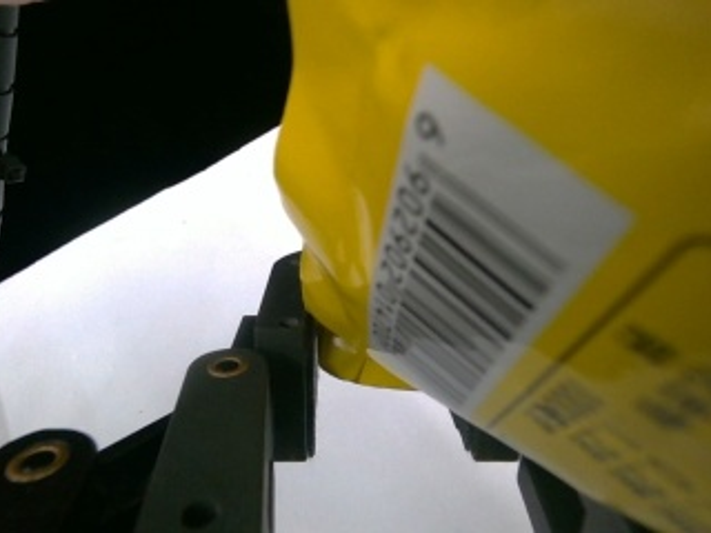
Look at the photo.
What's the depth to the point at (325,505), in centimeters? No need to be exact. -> 21cm.
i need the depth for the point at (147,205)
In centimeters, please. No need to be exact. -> 38cm.
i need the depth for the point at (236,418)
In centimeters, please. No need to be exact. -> 6cm.
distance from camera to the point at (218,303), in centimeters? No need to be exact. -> 30cm.
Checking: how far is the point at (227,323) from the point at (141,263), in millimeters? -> 99mm.
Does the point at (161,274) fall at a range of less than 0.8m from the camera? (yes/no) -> Yes.
